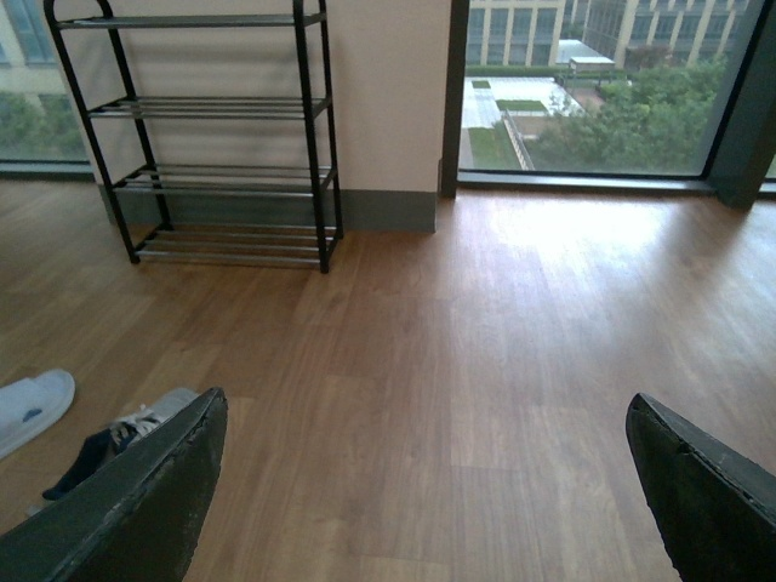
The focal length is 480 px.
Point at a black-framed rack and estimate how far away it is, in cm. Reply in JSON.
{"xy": [262, 249], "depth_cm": 126.4}
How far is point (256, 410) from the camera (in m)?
0.788
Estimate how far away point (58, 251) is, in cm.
127.1
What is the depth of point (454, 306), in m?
1.033
